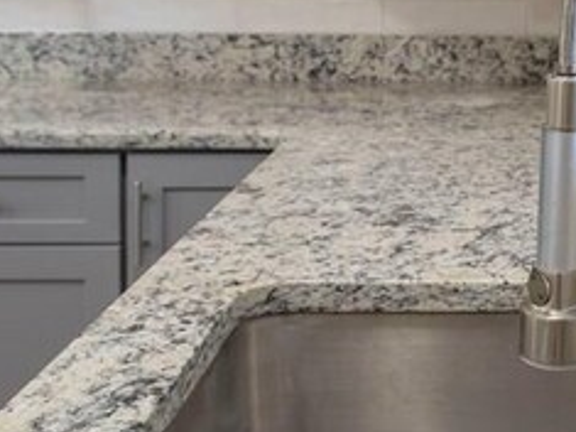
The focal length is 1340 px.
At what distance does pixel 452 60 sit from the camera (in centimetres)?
279

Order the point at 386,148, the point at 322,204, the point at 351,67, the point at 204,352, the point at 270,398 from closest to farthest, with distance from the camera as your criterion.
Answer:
the point at 204,352 → the point at 270,398 → the point at 322,204 → the point at 386,148 → the point at 351,67

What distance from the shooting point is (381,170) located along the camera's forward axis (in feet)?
5.76

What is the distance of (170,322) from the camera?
1.05 metres

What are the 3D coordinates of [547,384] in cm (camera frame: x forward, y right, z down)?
(118, 23, 15)

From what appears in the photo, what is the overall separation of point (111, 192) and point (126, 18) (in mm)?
749

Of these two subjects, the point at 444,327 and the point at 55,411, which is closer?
the point at 55,411

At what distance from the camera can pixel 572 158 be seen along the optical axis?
690mm

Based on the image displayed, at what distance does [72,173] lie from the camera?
218 centimetres

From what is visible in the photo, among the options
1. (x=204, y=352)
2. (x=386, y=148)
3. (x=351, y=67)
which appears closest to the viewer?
(x=204, y=352)

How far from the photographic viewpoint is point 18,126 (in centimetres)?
219

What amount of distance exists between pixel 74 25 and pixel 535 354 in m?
2.26

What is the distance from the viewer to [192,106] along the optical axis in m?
2.42

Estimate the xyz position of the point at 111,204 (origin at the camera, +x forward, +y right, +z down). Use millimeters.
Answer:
(2186, -281, -18)

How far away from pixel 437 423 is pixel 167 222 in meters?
1.07

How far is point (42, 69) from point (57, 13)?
12 cm

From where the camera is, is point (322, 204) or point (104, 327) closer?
point (104, 327)

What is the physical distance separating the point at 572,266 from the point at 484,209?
79 centimetres

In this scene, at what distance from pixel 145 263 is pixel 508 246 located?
3.33ft

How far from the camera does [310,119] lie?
2.27 meters

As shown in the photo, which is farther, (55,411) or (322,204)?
(322,204)

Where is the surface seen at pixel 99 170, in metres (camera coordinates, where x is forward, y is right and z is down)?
(2.18, -0.30, -0.07)

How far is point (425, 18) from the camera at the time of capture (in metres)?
2.80
